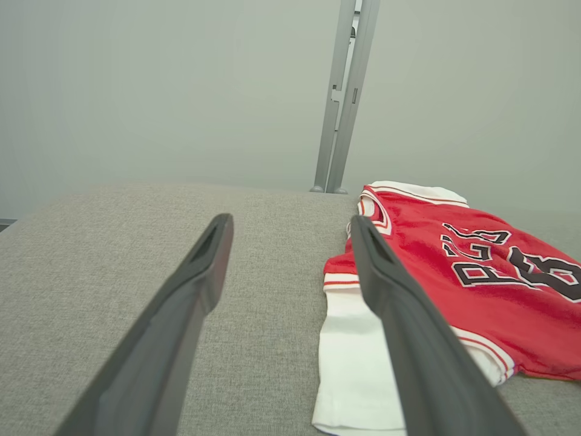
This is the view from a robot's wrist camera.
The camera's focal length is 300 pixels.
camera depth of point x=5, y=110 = 67 centimeters
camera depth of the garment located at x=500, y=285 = 28 centimeters
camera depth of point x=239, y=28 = 62 centimeters
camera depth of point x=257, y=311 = 25 centimeters
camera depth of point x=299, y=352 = 23 centimeters
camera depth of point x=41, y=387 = 19 centimeters
